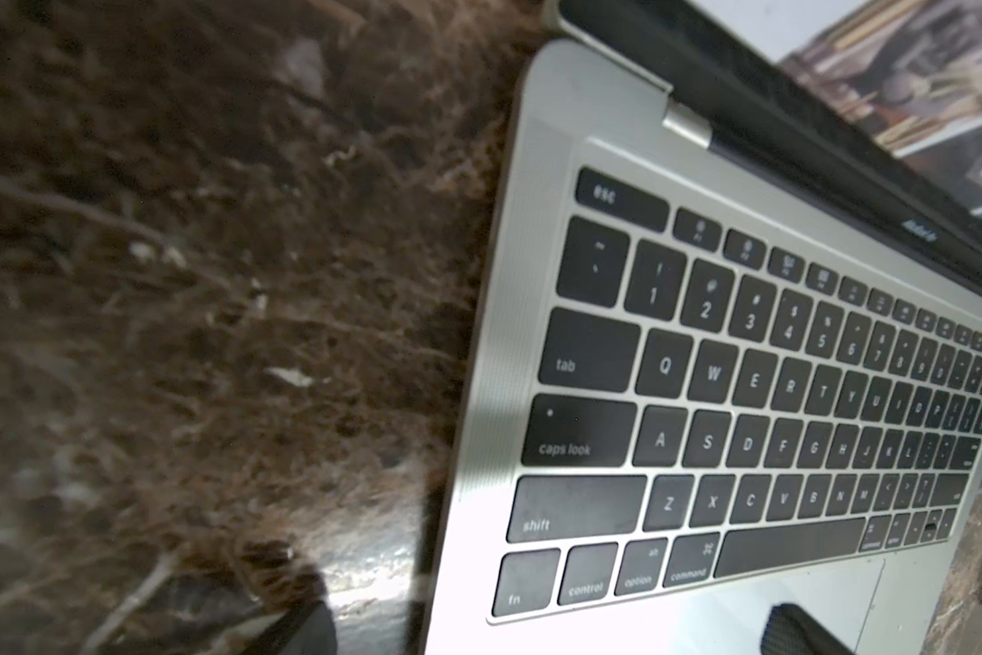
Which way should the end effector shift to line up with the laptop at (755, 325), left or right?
Right, that's it.
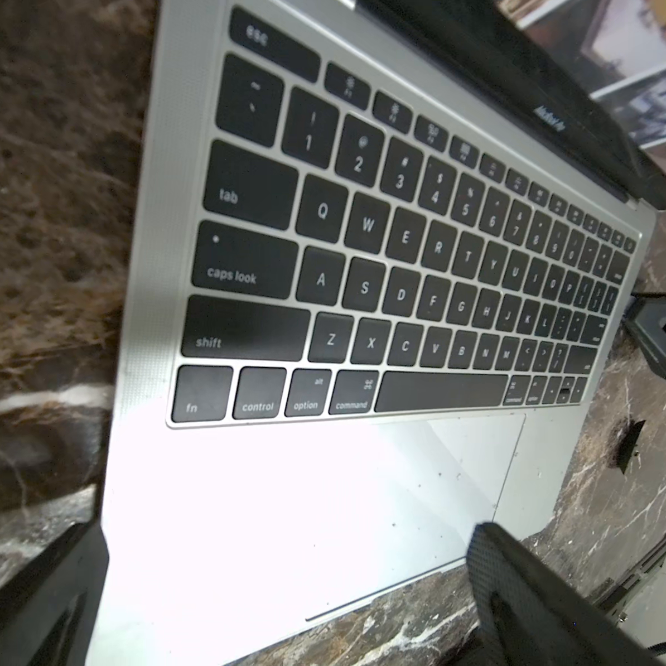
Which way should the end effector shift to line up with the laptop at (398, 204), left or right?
Right, that's it.
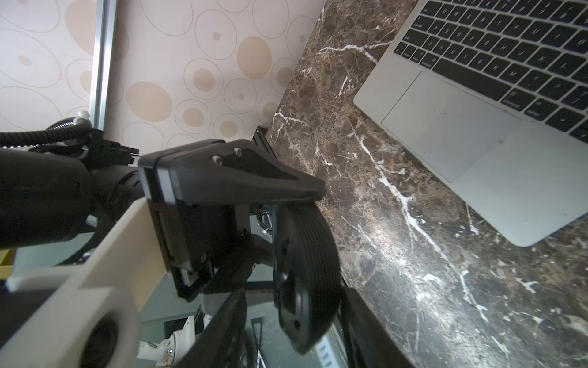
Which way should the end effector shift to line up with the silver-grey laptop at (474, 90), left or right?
Right, that's it.
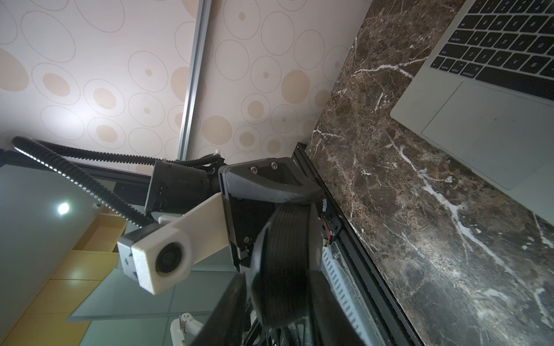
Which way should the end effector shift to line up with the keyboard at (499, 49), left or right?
Right, that's it.
